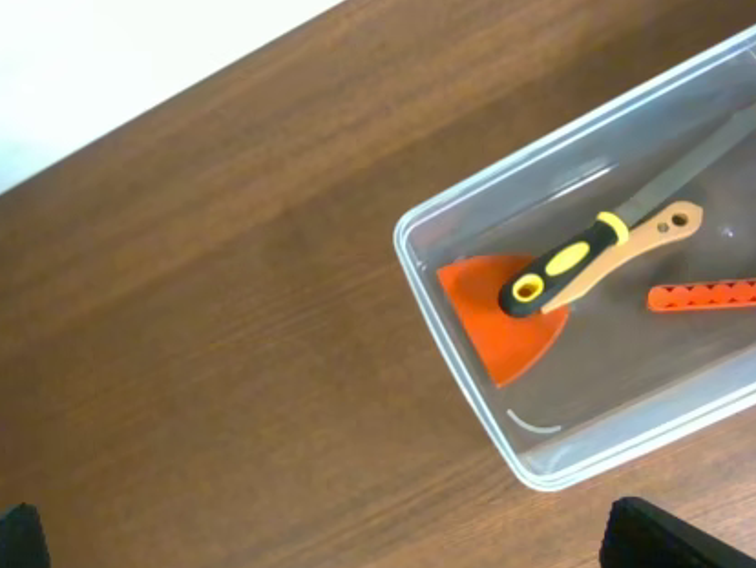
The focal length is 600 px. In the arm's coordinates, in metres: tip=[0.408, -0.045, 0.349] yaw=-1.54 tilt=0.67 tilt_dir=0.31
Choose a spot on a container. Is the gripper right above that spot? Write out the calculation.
Container: pixel (641, 375)
Where the gripper would land: (430, 454)
Offset right in the picture ≈ 0.150 m
Offset up in the picture ≈ 0.056 m
Picture right, in the arm's axes = (cos(yaw), sin(yaw)) = (cos(-1.54), sin(-1.54)) = (0.031, -1.000)
Picture up, in the arm's axes = (-sin(yaw), cos(yaw)) = (1.000, 0.031)
Move = offset right · picture right + offset up · picture up = 0.150 · (0.031, -1.000) + 0.056 · (1.000, 0.031) = (0.061, -0.148) m
Goal = tip + move = (0.408, -0.045) + (0.061, -0.148) = (0.469, -0.193) m
Length of the move = √(0.061² + (-0.148)²) = 0.160 m
Lined up (within 0.02 m)? 0.160 ≥ 0.02, so no
